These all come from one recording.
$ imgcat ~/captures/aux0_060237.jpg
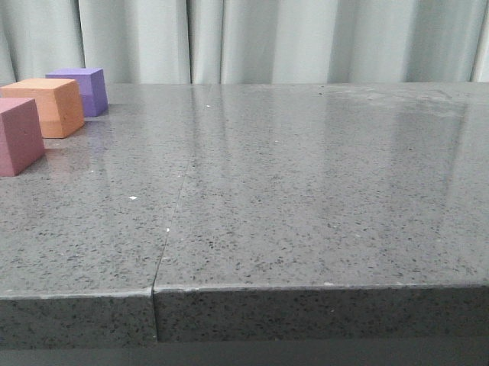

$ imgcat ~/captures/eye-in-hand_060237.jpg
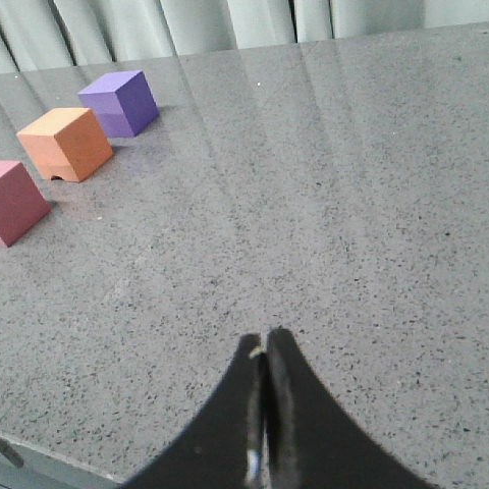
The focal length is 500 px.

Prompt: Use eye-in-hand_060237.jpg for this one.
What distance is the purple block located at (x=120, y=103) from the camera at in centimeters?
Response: 58.2

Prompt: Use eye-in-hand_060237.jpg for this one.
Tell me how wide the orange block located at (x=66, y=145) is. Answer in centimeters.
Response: 8.3

